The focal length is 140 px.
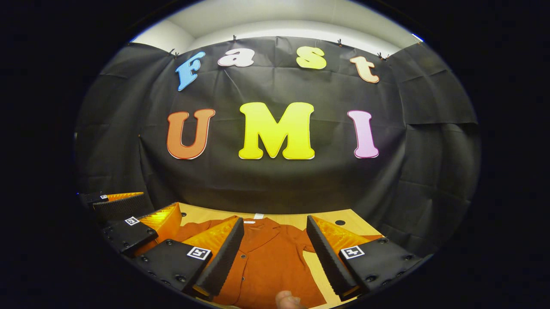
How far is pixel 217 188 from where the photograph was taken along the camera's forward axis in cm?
66.5

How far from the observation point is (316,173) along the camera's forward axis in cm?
66.4

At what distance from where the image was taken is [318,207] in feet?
2.452

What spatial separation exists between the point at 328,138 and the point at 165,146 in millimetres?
919

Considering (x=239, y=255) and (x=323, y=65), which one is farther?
(x=323, y=65)

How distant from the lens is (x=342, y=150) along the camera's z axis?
0.664 metres

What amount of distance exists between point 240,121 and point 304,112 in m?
0.325

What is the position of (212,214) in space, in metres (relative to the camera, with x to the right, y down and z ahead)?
(-0.357, 0.363, 0.656)

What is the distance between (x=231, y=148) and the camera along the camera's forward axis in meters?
0.642

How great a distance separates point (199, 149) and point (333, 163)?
0.700 meters

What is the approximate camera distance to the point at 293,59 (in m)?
0.691

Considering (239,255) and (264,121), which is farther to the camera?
(264,121)

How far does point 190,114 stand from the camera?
2.069 feet

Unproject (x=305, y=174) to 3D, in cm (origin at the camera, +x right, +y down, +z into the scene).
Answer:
(14.6, 9.0, 66.0)

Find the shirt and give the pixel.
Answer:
[270,266]

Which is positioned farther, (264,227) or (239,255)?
(264,227)

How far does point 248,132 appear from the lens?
0.640 metres

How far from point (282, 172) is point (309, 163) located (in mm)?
140
